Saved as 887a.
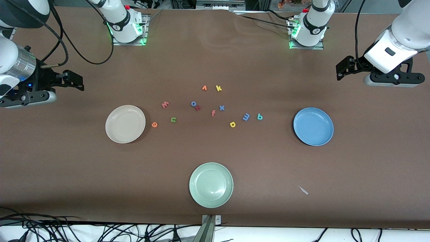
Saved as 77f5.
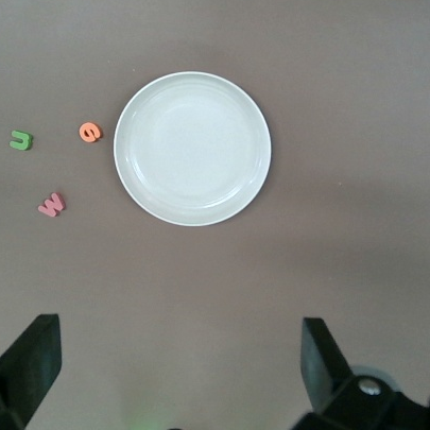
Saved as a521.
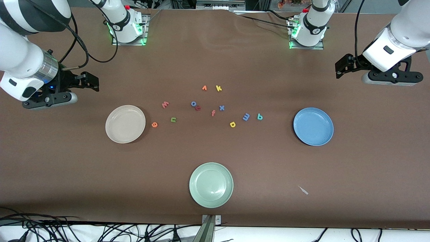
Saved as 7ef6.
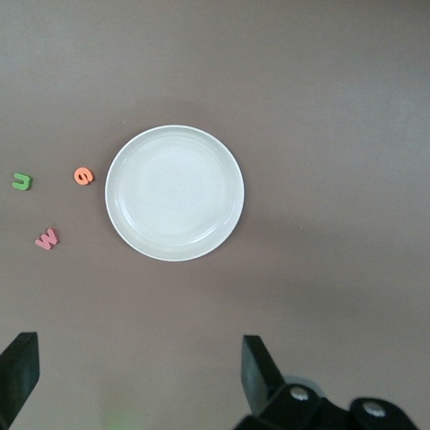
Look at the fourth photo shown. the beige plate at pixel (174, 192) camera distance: 516 mm
